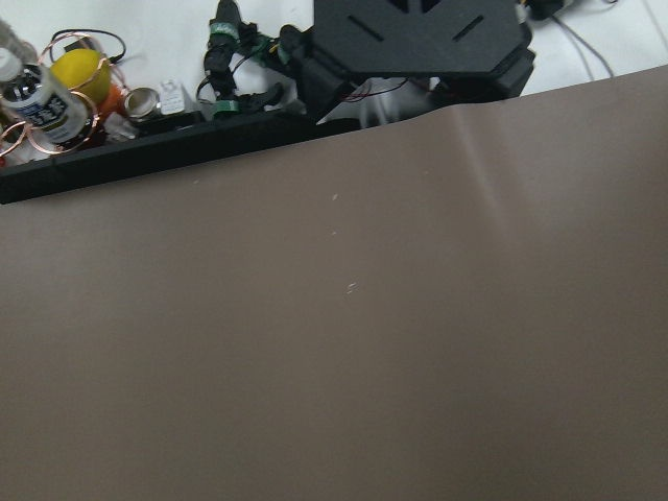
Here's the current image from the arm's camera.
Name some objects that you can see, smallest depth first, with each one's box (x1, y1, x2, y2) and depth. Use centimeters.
clear plastic bottle: [0, 48, 92, 149]; 51.7 cm
yellow lemon: [50, 49, 111, 104]; 59.6 cm

